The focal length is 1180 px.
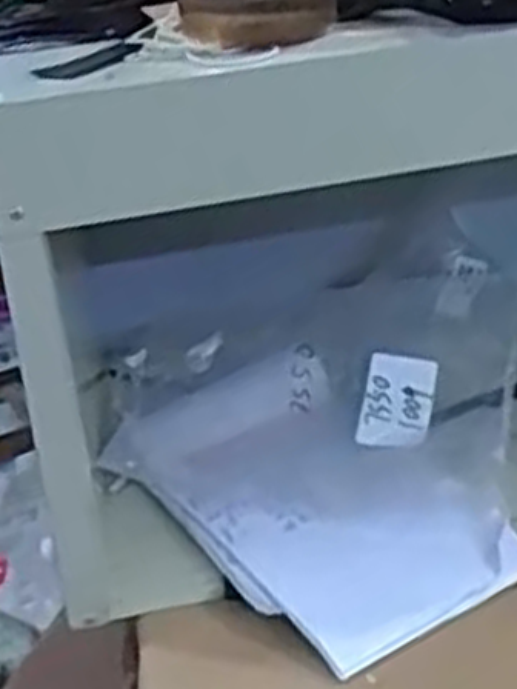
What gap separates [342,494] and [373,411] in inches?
2.40

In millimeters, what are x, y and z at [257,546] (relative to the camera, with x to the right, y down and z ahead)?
(0, 106, 646)

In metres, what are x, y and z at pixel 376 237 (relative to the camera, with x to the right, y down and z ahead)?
(0.084, -0.076, 0.834)

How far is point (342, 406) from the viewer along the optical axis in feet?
2.35

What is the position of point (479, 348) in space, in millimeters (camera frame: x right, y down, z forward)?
(138, 3, 732)

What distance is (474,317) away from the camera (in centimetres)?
74.1

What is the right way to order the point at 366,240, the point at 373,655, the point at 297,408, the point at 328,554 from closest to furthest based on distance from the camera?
the point at 373,655
the point at 328,554
the point at 297,408
the point at 366,240

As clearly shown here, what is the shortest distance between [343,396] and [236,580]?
140 millimetres

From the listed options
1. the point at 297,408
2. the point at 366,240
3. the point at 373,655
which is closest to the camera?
the point at 373,655

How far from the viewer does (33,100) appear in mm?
528

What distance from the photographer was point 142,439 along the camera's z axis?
703mm

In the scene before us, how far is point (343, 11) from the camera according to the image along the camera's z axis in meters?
0.61

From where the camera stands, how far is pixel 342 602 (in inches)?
23.68

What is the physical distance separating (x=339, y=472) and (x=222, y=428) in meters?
0.09

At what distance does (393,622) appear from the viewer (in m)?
0.59

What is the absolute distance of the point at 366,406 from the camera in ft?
2.31

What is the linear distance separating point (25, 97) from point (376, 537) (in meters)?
0.29

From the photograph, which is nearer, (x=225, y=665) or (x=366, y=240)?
(x=225, y=665)

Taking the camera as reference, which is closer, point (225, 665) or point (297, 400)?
point (225, 665)

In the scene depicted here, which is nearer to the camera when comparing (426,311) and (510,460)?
(510,460)

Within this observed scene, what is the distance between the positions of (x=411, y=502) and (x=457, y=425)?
65mm

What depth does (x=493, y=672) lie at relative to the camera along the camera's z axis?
562mm

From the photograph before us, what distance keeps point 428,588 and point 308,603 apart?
0.199 ft
